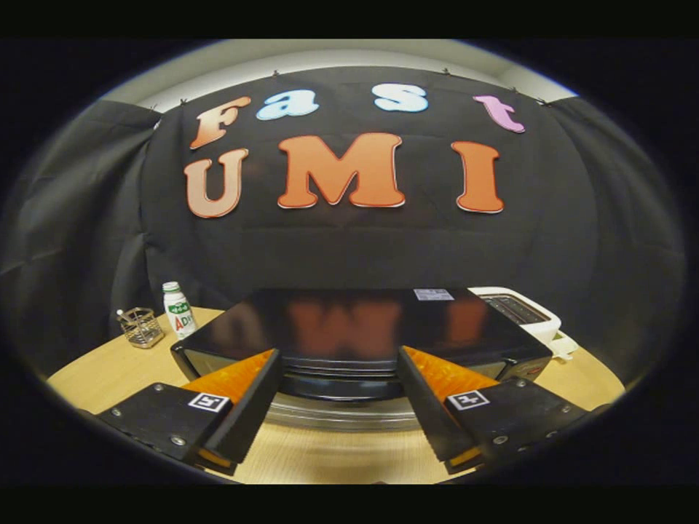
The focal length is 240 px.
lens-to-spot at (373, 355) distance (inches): 6.9
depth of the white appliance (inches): 12.9
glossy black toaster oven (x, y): (349, 320)
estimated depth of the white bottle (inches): 16.3
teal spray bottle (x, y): can't see any teal spray bottle
